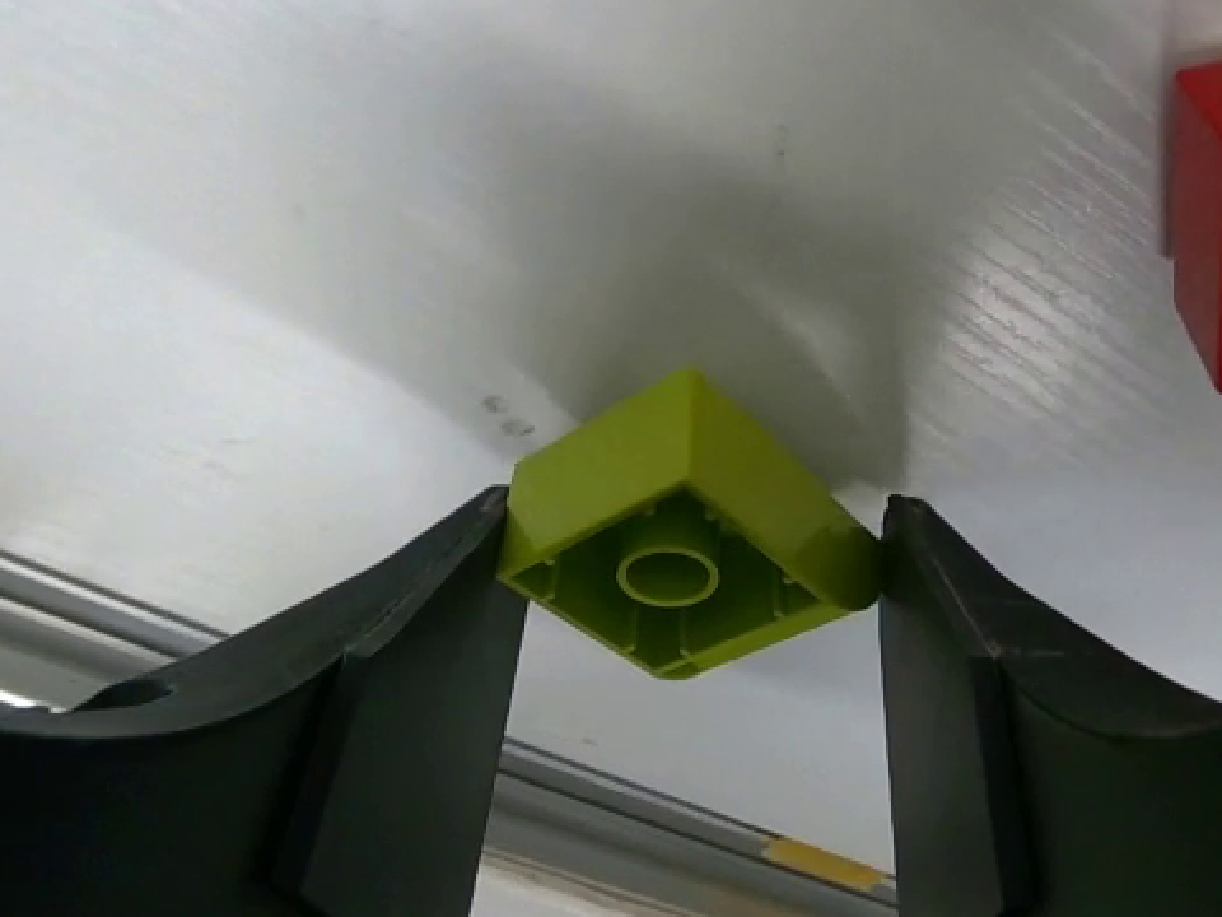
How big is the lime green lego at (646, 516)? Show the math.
Real size ≈ 4.1 cm
Endpoints: (563, 438), (779, 640)
Size in pixels = sqrt((779 - 563)^2 + (640 - 438)^2) = 296 px
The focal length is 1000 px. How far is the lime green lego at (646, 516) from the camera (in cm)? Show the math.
Distance from the camera = focal length * real size / size in pixels = 1000 * 4.1 / 296 = 13.9 cm
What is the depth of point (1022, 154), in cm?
11.9
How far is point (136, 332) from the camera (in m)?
0.145
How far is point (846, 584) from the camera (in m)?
0.135
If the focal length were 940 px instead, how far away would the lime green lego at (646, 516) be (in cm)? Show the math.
Distance from the camera = focal length * real size / size in pixels = 940 * 4.1 / 296 = 13.0 cm
